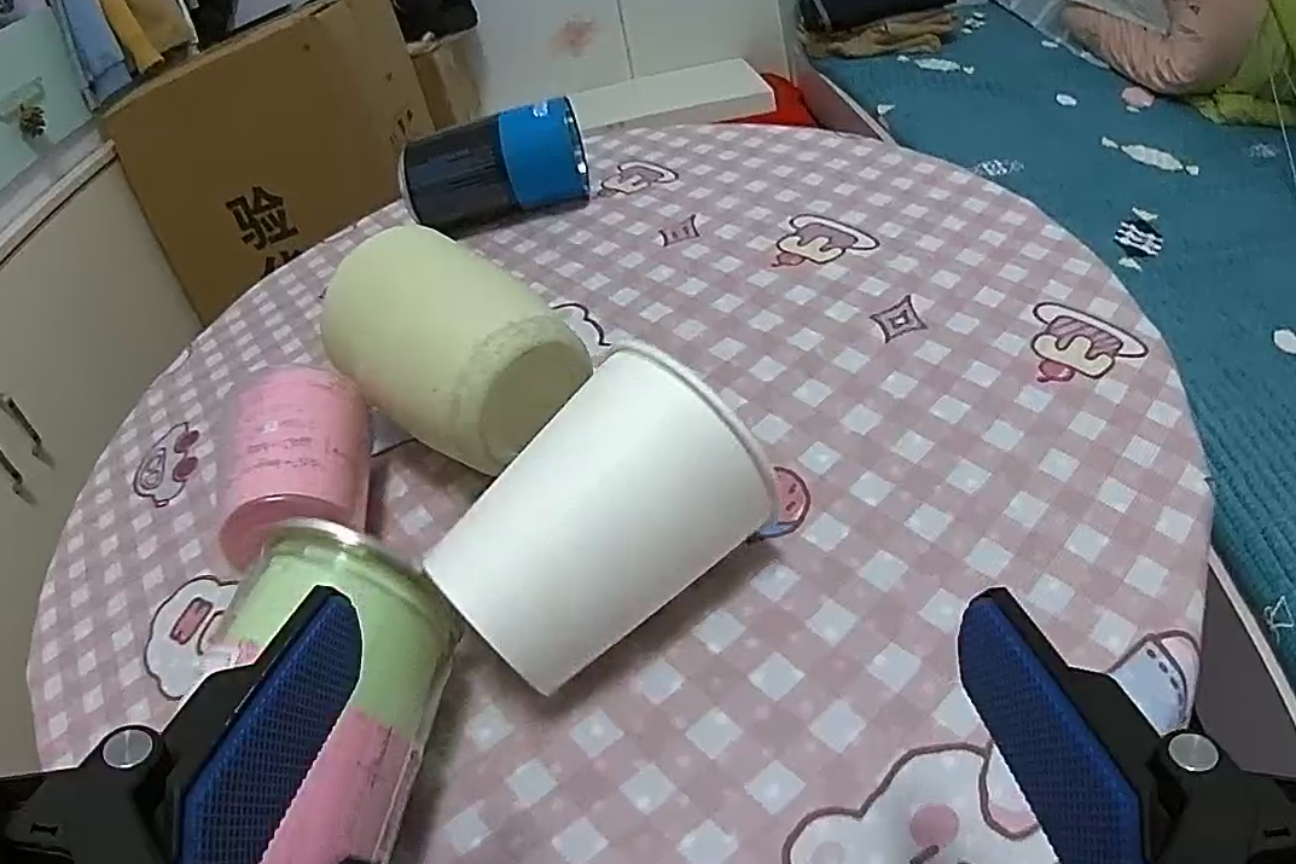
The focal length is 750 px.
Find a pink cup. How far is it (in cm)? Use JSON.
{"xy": [302, 436], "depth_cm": 24.5}
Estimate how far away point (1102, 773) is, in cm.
6.5
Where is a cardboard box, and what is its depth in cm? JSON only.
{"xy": [268, 143], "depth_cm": 95.5}
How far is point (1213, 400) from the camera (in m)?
0.566
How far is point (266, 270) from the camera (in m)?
1.096
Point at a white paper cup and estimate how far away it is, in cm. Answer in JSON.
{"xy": [644, 480], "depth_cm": 19.2}
